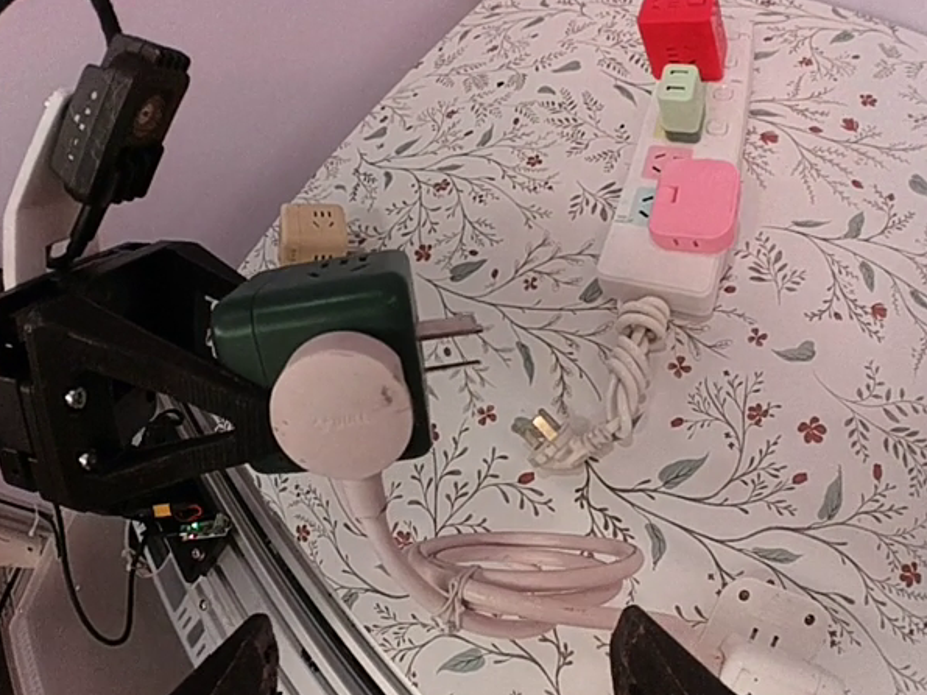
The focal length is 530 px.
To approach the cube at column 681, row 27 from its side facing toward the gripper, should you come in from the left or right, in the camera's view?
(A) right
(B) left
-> B
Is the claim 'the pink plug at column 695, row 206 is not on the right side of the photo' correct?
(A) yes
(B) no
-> B
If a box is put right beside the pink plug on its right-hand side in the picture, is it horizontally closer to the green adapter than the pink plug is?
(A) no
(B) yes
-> A
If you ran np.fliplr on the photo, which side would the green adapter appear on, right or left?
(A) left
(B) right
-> B
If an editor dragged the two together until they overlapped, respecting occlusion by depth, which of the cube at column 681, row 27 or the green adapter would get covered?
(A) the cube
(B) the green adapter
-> A
